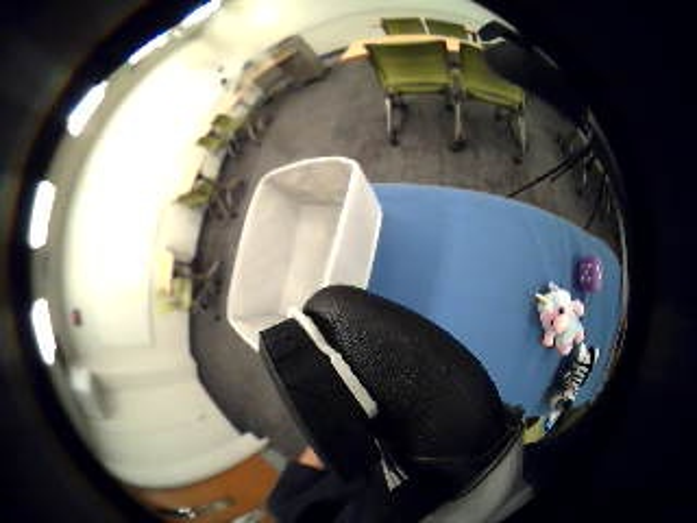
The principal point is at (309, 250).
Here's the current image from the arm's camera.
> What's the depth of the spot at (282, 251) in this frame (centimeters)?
42 centimetres
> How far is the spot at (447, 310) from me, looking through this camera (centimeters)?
25 centimetres
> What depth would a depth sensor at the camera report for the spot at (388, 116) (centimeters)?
96 centimetres
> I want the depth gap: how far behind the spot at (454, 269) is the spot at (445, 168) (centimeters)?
60 centimetres
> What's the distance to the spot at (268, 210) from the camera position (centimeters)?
38 centimetres
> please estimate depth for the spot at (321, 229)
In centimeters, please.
40 centimetres
